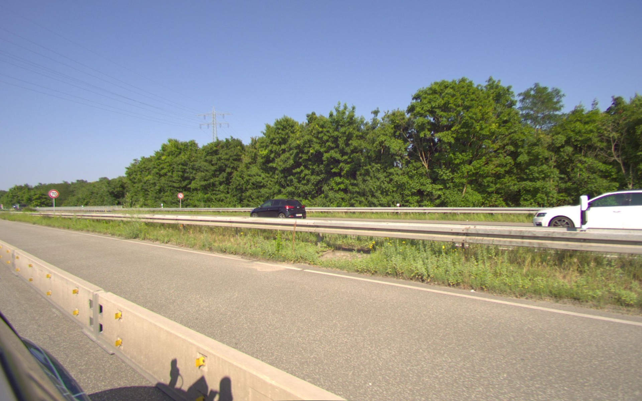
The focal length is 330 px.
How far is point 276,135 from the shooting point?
115ft

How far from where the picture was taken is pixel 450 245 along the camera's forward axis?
25.0 feet

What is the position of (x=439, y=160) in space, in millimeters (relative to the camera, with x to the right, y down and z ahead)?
(9985, -3083, 26945)

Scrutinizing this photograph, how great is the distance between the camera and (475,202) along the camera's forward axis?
77.9 ft

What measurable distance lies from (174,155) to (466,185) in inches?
1573

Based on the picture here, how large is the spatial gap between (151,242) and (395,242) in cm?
1039

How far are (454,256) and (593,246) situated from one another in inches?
87.9

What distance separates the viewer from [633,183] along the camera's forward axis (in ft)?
65.0

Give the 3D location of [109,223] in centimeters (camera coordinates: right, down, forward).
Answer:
(-1152, 132, 1865)

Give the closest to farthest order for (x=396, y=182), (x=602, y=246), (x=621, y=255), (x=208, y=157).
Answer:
(x=602, y=246) < (x=621, y=255) < (x=396, y=182) < (x=208, y=157)

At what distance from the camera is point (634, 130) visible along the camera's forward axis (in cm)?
2186

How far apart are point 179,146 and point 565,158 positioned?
160ft

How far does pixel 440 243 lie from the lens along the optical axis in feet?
26.9

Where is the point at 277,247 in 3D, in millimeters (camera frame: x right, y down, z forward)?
(-1110, 1342, 9532)

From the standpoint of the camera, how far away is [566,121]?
22.8 meters

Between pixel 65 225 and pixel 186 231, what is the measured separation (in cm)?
1554

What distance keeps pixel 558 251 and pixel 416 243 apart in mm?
2685

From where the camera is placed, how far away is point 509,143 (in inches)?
979

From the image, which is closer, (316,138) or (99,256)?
(99,256)

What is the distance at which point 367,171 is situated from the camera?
2771 cm

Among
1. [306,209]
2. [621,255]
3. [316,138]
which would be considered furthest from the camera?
[316,138]

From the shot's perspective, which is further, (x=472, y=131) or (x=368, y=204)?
(x=368, y=204)

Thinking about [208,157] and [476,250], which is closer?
[476,250]
